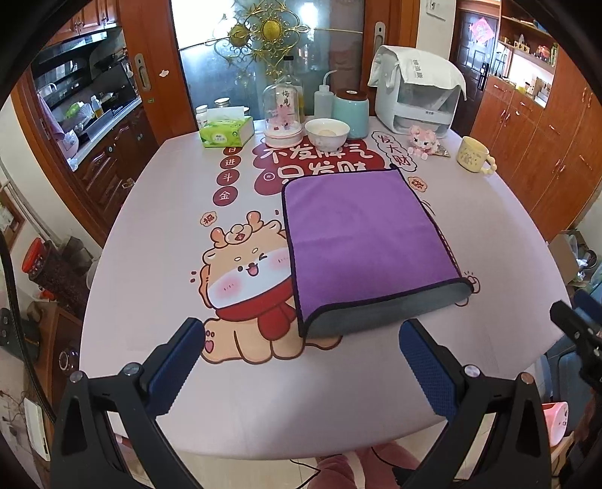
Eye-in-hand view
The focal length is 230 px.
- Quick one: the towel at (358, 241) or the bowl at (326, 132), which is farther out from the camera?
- the bowl
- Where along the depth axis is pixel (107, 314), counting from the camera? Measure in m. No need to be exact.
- about 0.31 meters
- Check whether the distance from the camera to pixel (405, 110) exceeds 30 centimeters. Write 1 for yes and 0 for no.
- 1
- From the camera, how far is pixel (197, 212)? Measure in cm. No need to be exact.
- about 44 centimeters
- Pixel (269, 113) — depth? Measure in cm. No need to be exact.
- about 52 centimeters
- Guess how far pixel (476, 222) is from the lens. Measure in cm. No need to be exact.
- about 41 centimeters
